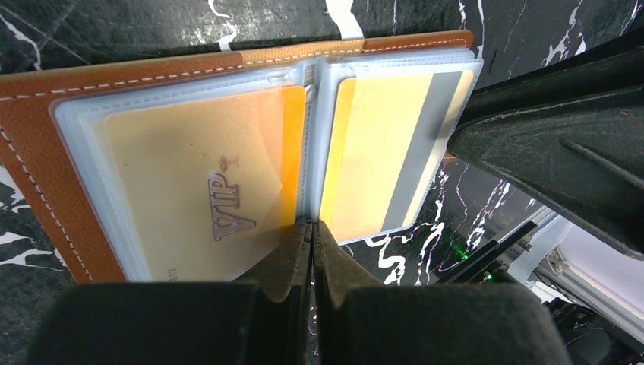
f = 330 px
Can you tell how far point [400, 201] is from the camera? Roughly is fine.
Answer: roughly 6 inches
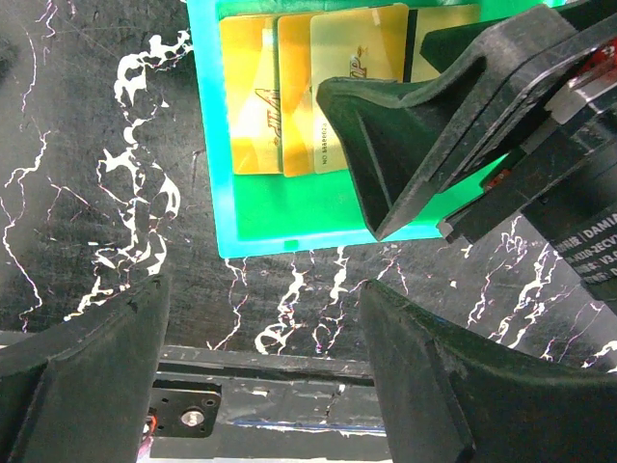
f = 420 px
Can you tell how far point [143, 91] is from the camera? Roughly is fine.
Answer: roughly 9 inches
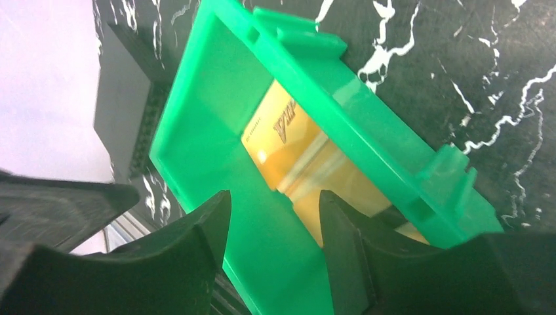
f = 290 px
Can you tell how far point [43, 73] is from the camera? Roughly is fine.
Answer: roughly 15 inches
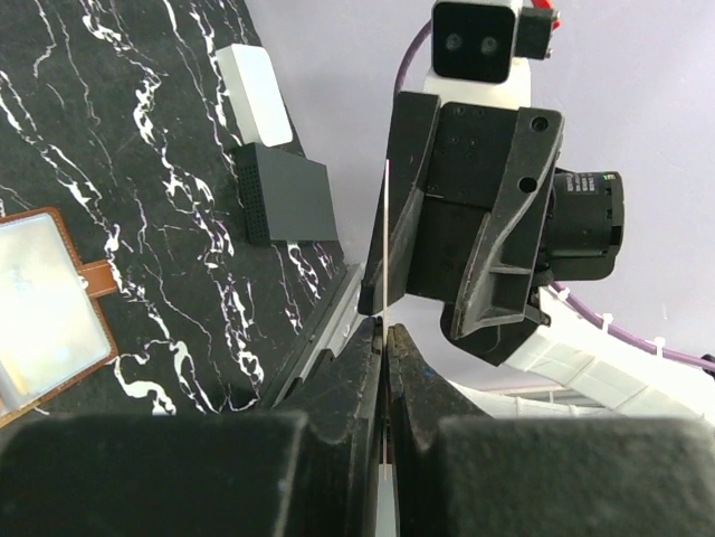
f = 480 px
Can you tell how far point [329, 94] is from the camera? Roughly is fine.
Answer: roughly 24 inches
